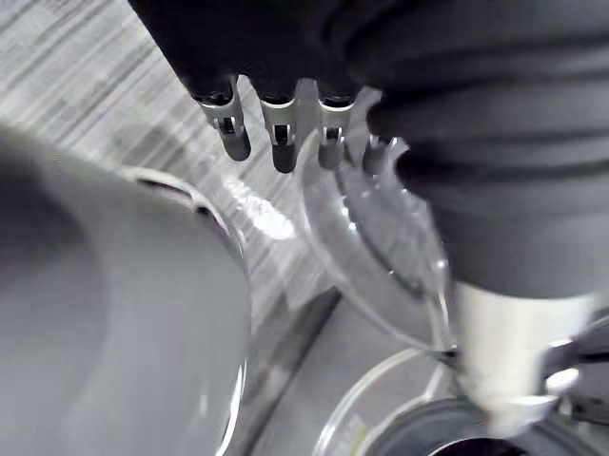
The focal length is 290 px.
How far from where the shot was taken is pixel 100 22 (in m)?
0.532

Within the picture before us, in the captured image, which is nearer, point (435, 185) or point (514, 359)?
point (435, 185)

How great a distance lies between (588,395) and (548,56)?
0.328m

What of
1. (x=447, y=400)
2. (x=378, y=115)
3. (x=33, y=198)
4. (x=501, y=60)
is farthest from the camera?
(x=447, y=400)

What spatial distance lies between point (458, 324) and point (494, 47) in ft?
0.451

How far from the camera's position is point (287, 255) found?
65.4cm

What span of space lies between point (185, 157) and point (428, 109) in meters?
0.597

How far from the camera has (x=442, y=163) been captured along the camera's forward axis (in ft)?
0.256

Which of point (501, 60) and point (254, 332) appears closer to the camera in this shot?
point (501, 60)

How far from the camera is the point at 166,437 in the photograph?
0.133 metres

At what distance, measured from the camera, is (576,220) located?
83mm

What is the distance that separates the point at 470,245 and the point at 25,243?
0.147 m

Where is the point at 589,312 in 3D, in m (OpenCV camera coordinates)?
(0.113, 0.031, 0.117)

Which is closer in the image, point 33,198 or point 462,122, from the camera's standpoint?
point 462,122

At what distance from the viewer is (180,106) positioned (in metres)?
0.578

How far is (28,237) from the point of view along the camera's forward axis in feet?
0.318

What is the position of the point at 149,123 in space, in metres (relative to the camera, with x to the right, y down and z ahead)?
(-0.309, -0.216, 0.556)

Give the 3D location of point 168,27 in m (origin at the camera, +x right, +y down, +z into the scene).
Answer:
(-0.031, -0.045, 0.062)

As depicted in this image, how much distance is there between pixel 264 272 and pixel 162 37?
580 millimetres

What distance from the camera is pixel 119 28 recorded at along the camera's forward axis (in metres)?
0.543

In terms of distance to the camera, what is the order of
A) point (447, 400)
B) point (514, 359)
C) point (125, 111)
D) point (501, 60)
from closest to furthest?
point (501, 60) < point (514, 359) < point (447, 400) < point (125, 111)

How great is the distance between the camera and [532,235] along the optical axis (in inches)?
3.31

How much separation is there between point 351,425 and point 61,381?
0.453 meters
